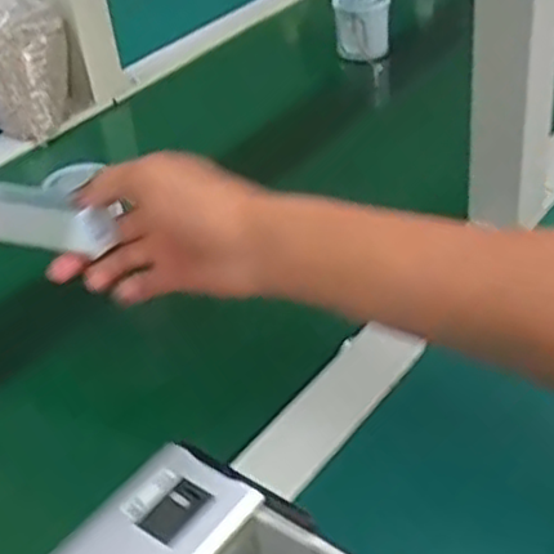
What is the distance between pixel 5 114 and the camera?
783 mm

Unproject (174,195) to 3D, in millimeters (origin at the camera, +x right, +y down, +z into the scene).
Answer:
(-54, -43, 457)

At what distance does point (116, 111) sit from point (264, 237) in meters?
0.485

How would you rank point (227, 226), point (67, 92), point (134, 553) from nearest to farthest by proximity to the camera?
point (134, 553)
point (227, 226)
point (67, 92)

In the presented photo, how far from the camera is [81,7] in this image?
0.793 meters

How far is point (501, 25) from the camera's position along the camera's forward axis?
1.705ft

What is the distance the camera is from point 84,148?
2.752 feet

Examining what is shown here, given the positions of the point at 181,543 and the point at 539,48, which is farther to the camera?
the point at 539,48

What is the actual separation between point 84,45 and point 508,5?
1.458ft

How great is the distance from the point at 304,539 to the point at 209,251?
0.708 ft

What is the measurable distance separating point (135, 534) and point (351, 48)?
69.0 cm

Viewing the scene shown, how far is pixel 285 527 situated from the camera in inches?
10.38

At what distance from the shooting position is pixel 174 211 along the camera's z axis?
0.456 meters

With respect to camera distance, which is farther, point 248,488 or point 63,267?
point 63,267

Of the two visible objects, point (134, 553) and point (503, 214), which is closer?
point (134, 553)

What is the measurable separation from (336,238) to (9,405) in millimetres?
257

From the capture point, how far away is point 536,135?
560 mm

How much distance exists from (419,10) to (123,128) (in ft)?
2.703

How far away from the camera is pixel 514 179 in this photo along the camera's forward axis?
576 mm

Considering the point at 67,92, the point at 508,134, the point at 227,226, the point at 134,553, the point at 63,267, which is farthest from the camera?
the point at 67,92

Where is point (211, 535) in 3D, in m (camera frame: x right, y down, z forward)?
(-0.019, 0.077, 0.259)

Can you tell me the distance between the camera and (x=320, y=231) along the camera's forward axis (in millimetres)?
422

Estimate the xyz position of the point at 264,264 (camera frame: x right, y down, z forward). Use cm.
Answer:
(-0.6, -0.6, 43.6)
